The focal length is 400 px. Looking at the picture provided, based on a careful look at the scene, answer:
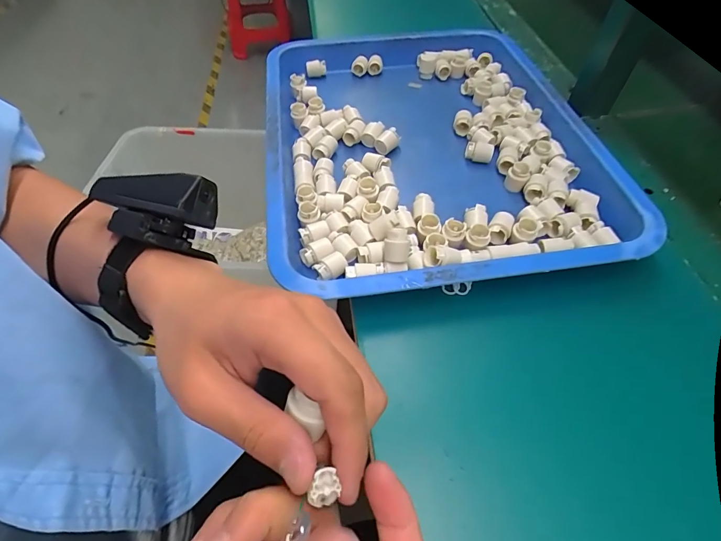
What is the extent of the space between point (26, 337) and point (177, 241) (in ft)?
0.286

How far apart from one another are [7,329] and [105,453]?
0.303 ft

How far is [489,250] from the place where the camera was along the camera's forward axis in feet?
1.143

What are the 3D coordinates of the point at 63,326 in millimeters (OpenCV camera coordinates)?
(-173, 33, 231)

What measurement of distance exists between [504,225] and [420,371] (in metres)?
0.156

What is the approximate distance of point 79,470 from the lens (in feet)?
0.709

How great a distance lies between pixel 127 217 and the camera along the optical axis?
0.224 metres

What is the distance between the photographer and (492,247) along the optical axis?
0.349m

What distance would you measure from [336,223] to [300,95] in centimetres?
23.8

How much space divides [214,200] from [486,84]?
41.8 cm

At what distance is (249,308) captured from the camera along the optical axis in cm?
16.4

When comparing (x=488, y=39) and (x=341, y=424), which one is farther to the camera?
(x=488, y=39)

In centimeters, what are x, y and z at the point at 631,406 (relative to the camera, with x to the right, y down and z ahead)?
(25.1, 12.6, 36.8)

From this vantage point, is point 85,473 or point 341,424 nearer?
point 341,424

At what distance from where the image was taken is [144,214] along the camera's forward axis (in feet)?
0.725

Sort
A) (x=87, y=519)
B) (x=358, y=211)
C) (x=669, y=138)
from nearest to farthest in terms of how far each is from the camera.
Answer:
1. (x=87, y=519)
2. (x=358, y=211)
3. (x=669, y=138)

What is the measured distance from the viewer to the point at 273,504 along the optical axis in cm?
14.9

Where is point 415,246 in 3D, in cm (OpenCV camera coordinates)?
(4.8, -2.1, 34.6)

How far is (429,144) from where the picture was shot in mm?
462

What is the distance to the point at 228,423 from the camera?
159 millimetres

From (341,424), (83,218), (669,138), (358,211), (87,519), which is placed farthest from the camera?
(669,138)

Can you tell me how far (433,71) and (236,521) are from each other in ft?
1.874

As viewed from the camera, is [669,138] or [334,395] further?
[669,138]
